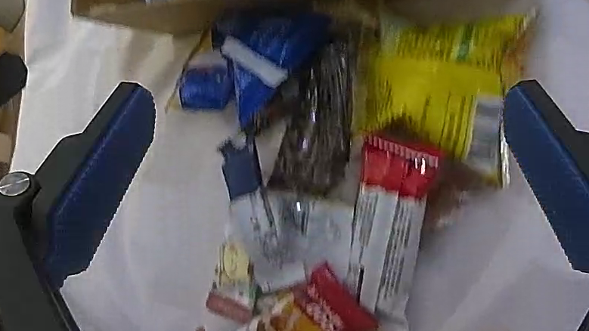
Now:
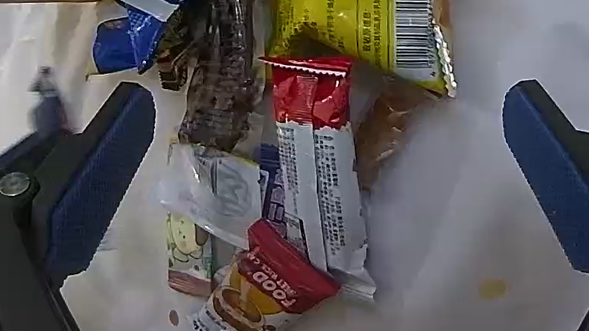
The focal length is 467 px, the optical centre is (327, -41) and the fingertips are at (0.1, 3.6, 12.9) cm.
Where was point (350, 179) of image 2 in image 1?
[415, 241]
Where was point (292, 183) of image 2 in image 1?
[363, 236]
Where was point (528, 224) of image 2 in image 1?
[540, 291]
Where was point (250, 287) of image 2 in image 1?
[300, 316]
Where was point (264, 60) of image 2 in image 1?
[360, 133]
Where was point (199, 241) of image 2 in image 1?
[249, 271]
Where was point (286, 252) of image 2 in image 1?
[340, 291]
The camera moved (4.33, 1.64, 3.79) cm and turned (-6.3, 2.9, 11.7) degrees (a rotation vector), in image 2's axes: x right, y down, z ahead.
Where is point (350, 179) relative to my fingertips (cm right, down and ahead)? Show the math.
Same point in image 1: (415, 241)
Lens distortion: too large to triangulate
Estimated depth ≈ 15.3 cm
Right of the camera ≈ 0.8 cm
Down from the camera ≈ 7.8 cm
Offset = (right, down, depth) − fingertips = (0.8, 7.8, 15.3) − (0.1, 3.6, 12.9) = (0.7, 4.2, 2.4) cm
Would the fingertips close on that exact spot? no
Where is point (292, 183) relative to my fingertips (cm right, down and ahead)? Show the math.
Same point in image 1: (363, 236)
Lens distortion: too large to triangulate
Estimated depth ≈ 16.7 cm
Right of the camera ≈ -1.4 cm
Down from the camera ≈ 8.7 cm
Offset = (right, down, depth) − fingertips = (-1.4, 8.7, 16.7) − (0.1, 3.6, 12.9) = (-1.5, 5.1, 3.8) cm
Would the fingertips close on that exact spot? no
